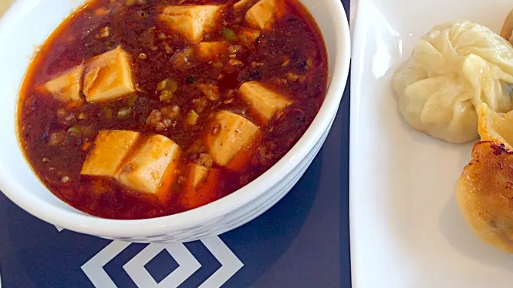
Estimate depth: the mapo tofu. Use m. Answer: 0.303 metres.
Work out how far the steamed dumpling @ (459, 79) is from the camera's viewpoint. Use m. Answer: 0.358 metres.
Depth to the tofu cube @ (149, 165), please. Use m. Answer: 0.282 metres.
